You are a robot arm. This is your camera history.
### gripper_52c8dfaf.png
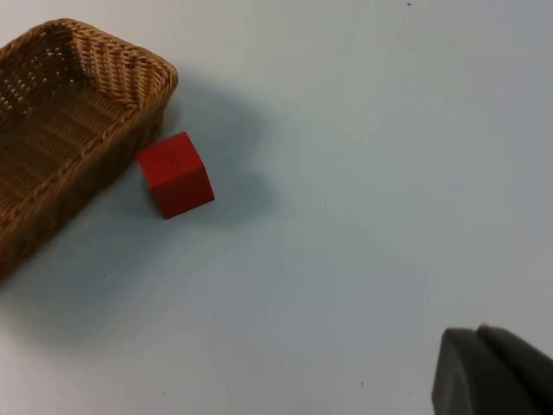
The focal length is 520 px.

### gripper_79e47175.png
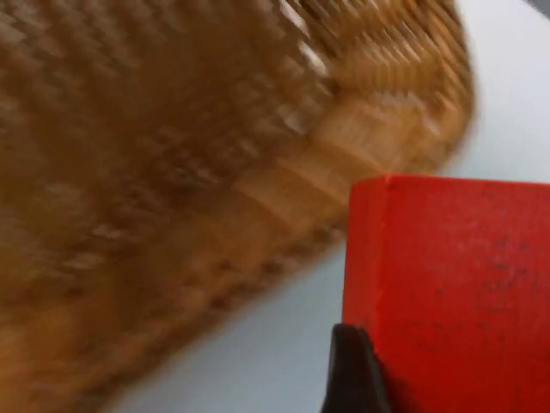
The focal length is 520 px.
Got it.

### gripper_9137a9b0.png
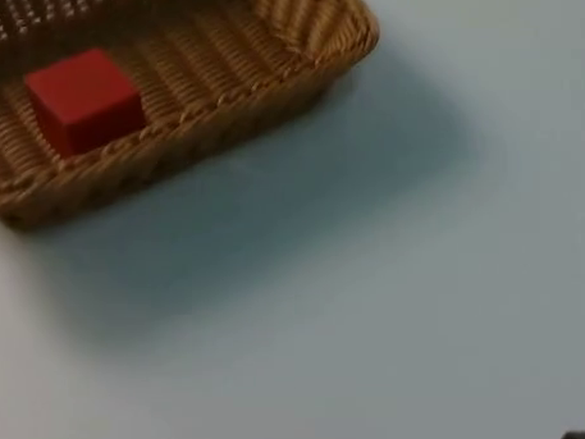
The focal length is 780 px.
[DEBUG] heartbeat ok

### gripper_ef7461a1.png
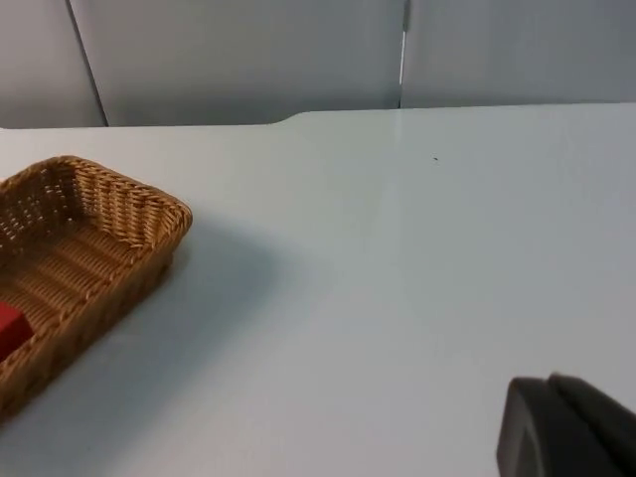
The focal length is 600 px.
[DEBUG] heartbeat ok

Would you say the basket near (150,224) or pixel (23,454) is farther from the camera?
basket near (150,224)
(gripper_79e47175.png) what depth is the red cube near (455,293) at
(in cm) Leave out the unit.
10.4
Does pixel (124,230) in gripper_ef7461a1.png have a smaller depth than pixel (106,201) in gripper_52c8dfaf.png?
no
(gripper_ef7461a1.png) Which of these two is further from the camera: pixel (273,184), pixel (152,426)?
pixel (273,184)
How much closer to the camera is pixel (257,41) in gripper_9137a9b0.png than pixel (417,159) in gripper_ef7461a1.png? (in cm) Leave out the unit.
11.9
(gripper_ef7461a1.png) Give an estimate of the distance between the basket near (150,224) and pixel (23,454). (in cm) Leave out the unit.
22.2
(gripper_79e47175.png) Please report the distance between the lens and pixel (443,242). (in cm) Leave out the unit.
10.5
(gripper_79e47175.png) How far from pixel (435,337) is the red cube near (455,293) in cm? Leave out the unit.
1.0
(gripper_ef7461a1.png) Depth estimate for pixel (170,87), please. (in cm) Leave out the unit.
80.9
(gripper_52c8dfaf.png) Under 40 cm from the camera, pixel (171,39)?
no
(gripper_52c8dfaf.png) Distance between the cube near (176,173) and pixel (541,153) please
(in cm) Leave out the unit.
33.0
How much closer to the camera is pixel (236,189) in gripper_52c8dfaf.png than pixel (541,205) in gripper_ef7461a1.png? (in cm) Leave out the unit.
13.8
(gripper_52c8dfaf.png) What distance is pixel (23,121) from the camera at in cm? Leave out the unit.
56.4
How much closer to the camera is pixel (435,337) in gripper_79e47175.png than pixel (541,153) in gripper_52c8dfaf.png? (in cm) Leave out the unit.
38.2
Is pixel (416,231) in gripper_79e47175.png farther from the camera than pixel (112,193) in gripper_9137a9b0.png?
no
